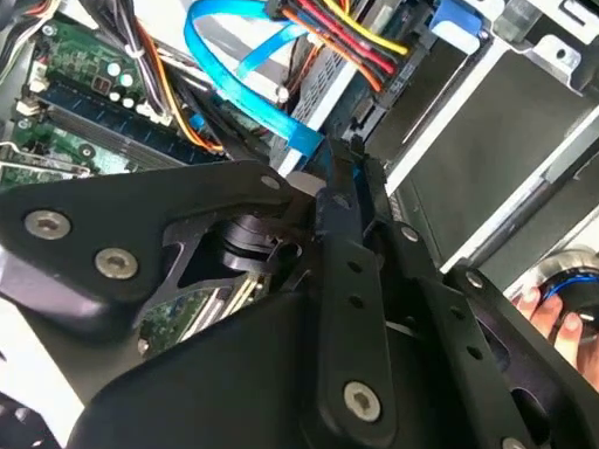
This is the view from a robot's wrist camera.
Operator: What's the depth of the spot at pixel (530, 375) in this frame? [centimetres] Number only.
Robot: 9.9
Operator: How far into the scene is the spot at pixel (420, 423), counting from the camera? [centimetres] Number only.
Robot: 7.4
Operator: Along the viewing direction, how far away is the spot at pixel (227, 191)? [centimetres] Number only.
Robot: 10.0
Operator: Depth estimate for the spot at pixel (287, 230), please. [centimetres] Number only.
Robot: 11.0
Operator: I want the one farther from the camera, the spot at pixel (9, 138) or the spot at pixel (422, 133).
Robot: spot at pixel (9, 138)
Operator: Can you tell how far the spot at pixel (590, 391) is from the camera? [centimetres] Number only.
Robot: 9.4
